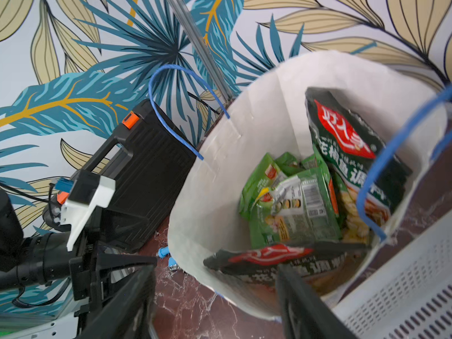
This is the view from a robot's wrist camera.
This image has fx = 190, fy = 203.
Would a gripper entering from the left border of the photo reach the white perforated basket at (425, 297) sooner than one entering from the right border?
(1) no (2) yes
1
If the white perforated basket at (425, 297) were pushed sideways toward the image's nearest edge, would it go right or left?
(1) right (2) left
1
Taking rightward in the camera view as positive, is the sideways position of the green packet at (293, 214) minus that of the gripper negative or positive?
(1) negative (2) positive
2
